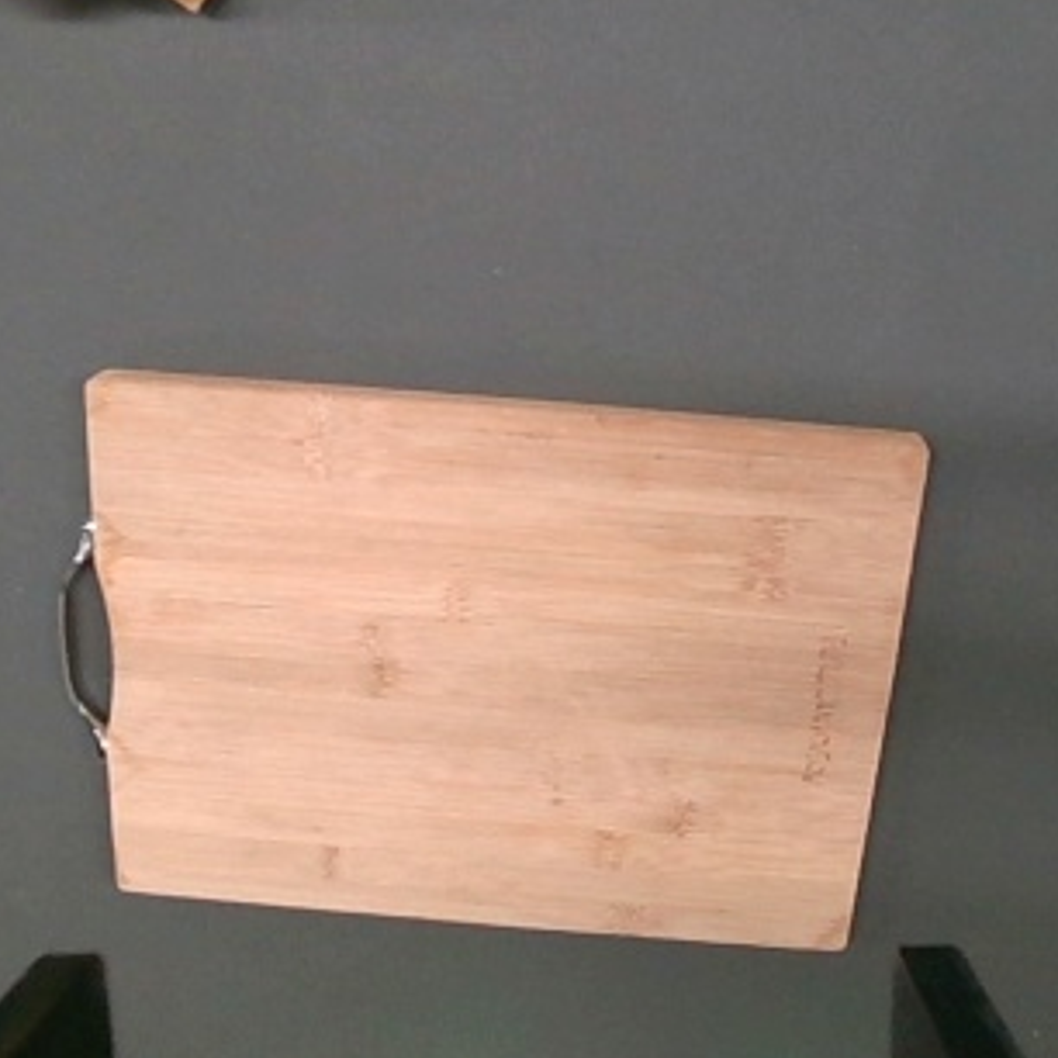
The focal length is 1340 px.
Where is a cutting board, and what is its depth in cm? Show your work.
Pixel: (478, 662)
Endpoints: (110, 631), (889, 692)
Size in pixels = sqrt((889 - 110)^2 + (692 - 631)^2) = 781 px
True size: about 32.6 cm
Depth = focal length * true size / size in pixels = 1340 * 32.6 / 781 = 55.9 cm
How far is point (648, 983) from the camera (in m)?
0.622
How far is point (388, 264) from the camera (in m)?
0.517
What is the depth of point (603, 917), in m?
0.599
